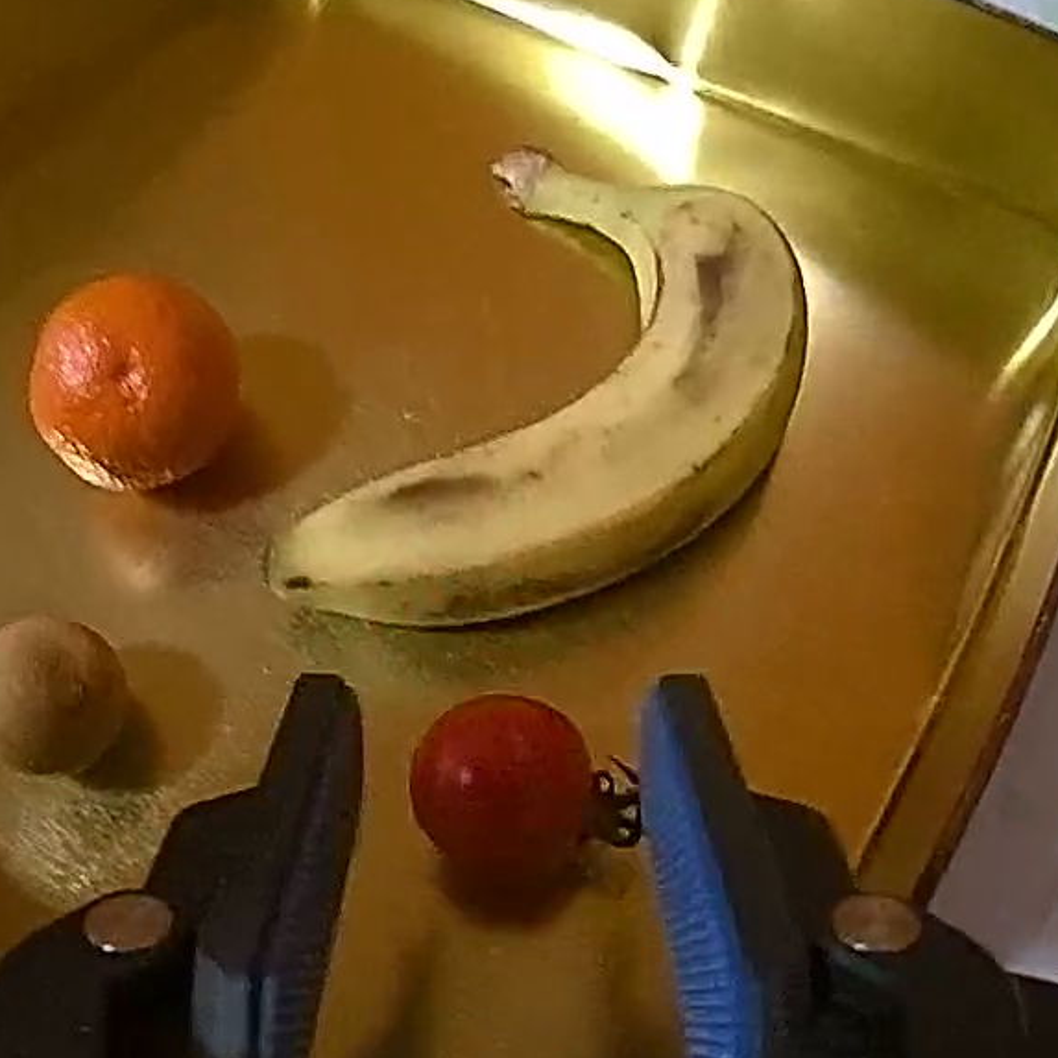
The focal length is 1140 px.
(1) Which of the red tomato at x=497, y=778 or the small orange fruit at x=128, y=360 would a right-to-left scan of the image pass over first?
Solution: the red tomato
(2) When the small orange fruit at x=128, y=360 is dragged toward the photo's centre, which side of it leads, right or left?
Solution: right
